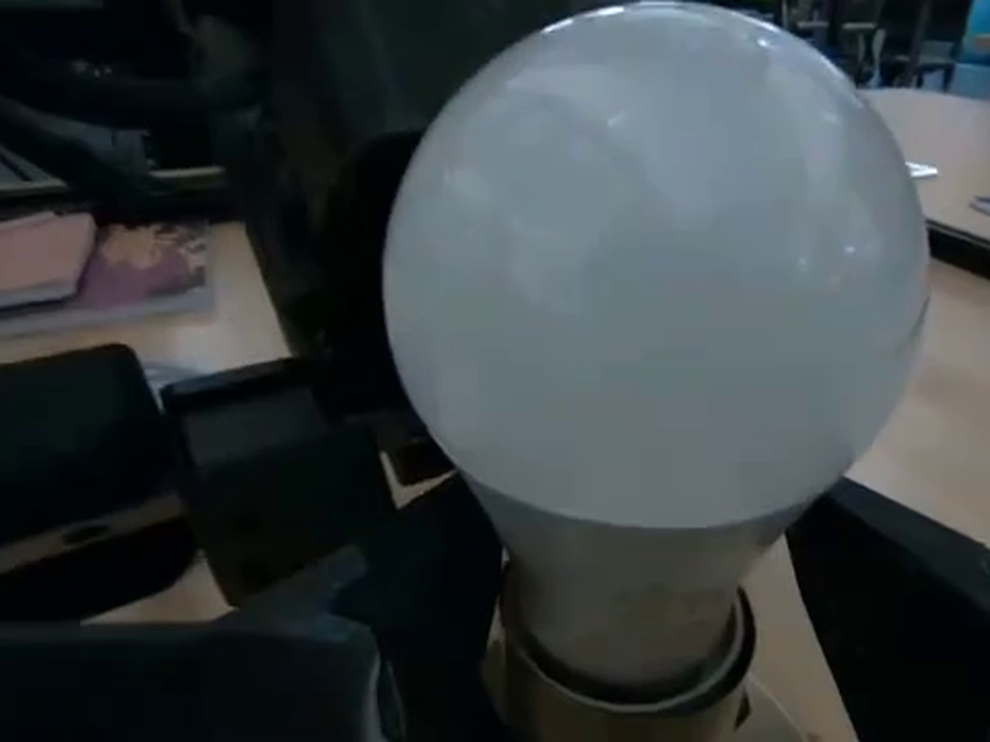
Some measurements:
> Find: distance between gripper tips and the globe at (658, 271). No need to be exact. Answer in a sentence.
I estimate 2 inches.
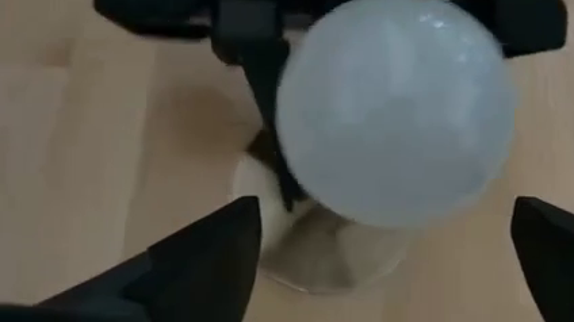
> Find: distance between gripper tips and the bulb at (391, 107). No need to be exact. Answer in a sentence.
I estimate 1 inch.
